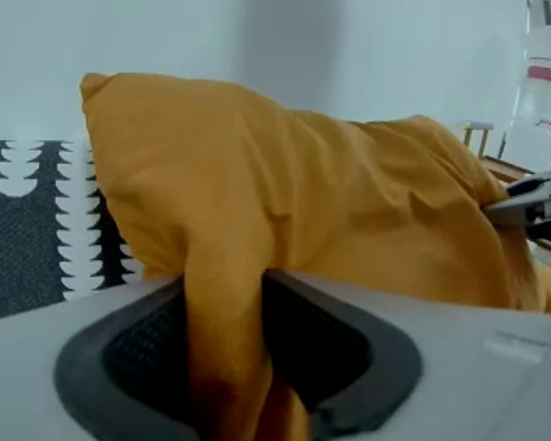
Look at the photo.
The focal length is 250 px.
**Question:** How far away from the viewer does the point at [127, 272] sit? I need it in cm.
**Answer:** Its depth is about 25.9 centimeters.

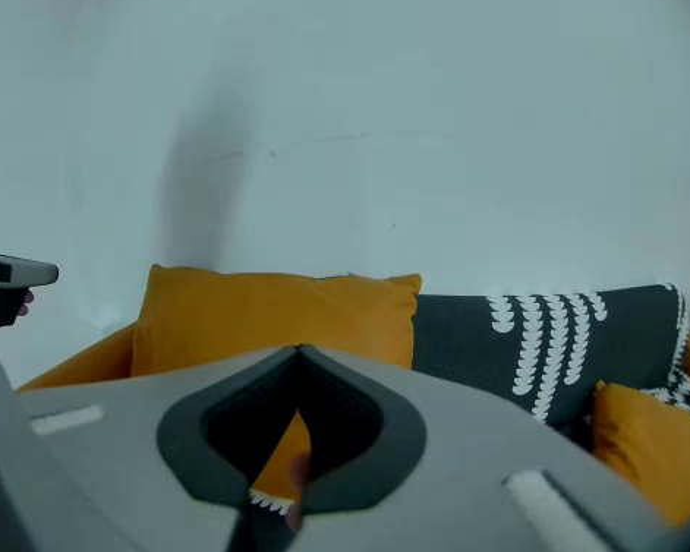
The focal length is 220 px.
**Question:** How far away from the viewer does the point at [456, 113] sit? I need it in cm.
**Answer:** Its depth is about 30.9 centimeters.

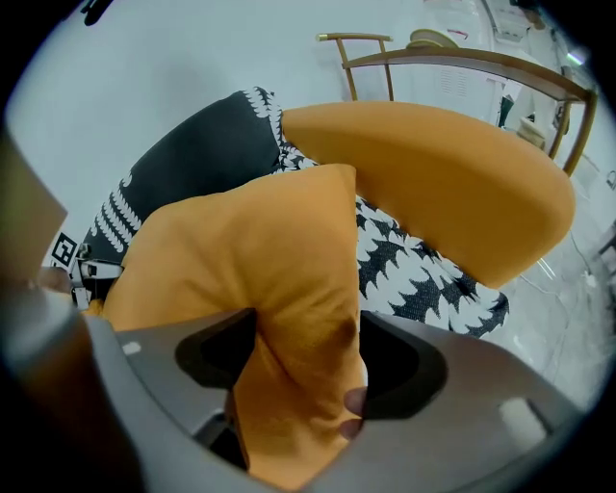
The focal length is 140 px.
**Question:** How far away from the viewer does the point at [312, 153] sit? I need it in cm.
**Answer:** Its depth is about 28.9 centimeters.

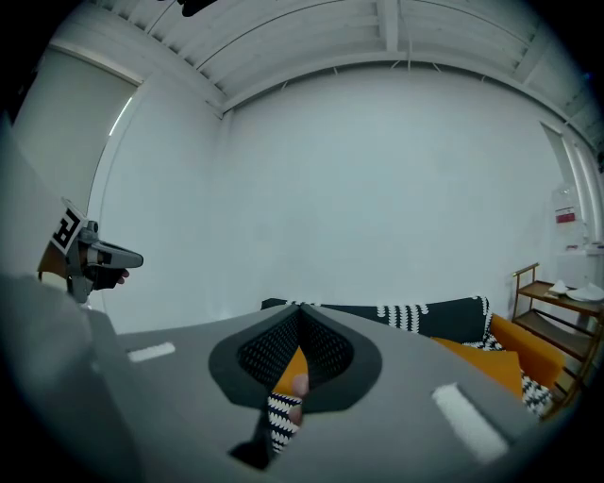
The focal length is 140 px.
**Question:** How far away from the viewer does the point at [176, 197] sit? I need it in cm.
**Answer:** Its depth is about 93.2 centimeters.

